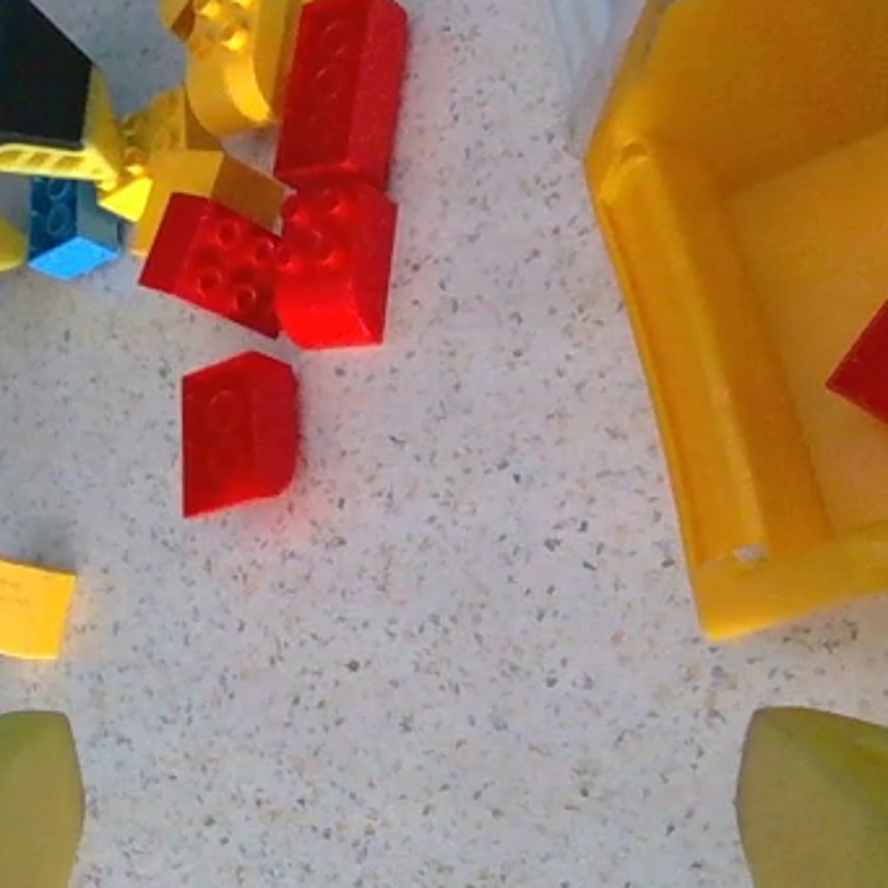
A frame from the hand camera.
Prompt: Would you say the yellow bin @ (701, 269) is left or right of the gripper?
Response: Going by the photo, right.

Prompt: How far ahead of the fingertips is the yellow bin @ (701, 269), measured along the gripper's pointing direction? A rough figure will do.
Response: 14 cm along the approach axis.

